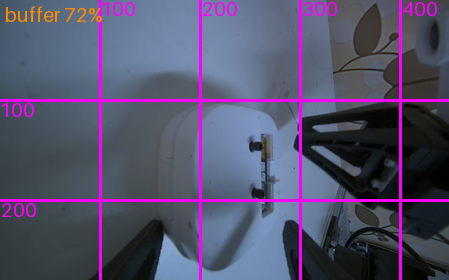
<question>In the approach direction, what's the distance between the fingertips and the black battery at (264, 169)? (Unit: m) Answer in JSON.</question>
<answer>{"result_m": 0.046}</answer>
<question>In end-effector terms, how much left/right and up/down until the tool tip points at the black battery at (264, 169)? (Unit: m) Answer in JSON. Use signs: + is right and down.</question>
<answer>{"right_m": 0.035, "down_m": -0.006}</answer>
